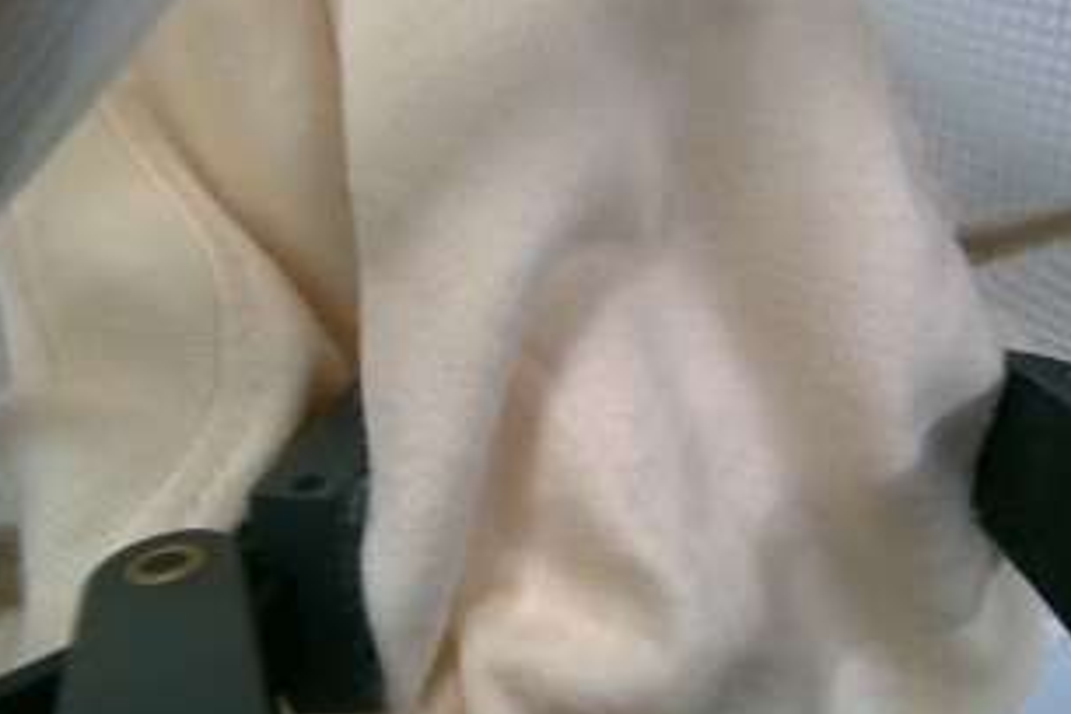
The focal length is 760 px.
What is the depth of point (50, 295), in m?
0.088
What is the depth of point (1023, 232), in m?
0.142
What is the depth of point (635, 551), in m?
0.073
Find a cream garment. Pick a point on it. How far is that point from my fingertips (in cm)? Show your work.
Where the fingertips would meet: at (715, 402), depth ≈ 11.2 cm
Cream garment: at (558, 173), depth ≈ 7.0 cm
Forward = object depth - fingertip depth = 7.0 - 11.2 = -4.2 cm
Right of the fingertips ≈ -1.8 cm
Down from the fingertips ≈ -2.2 cm
Straight-line distance = sqrt(forward^2 + right^2 + down^2) = sqrt((-4.2)^2 + (-1.8)^2 + (-2.2)^2) = 5.1 cm
